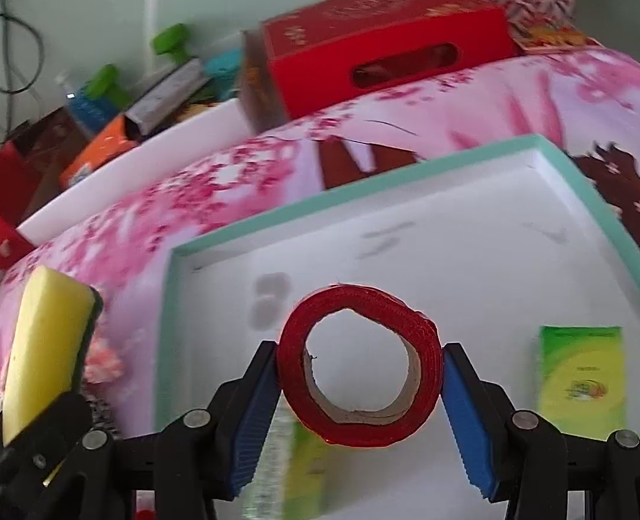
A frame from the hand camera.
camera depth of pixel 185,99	44.5 centimeters.
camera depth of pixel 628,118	22.5 centimeters.
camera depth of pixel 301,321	11.2 centimeters.
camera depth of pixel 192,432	7.2 centimeters.
